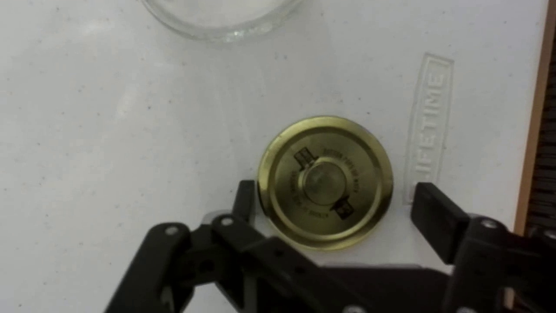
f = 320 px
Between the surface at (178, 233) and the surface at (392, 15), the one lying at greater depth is the surface at (392, 15).
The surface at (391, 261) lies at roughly 6.5 inches from the camera.
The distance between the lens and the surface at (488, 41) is 6.3 inches.
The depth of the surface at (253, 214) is 5.3 inches.
